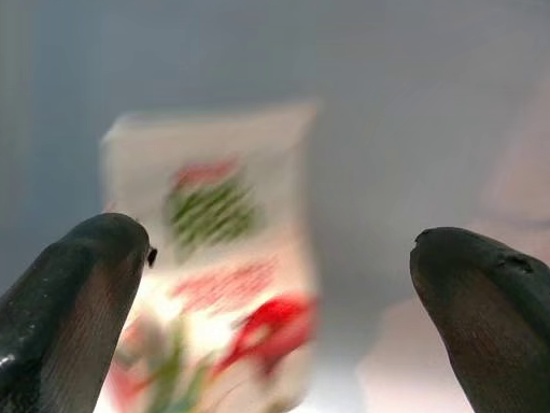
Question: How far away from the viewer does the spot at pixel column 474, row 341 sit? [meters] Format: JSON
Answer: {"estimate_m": 0.082}

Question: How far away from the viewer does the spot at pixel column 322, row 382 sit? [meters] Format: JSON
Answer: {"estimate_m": 0.191}

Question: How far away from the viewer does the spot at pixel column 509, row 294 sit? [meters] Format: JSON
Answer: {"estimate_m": 0.071}

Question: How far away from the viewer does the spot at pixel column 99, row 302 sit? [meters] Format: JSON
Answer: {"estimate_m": 0.072}

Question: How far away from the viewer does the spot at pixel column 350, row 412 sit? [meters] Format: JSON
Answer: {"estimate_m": 0.185}

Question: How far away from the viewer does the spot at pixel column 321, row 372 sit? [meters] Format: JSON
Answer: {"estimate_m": 0.194}

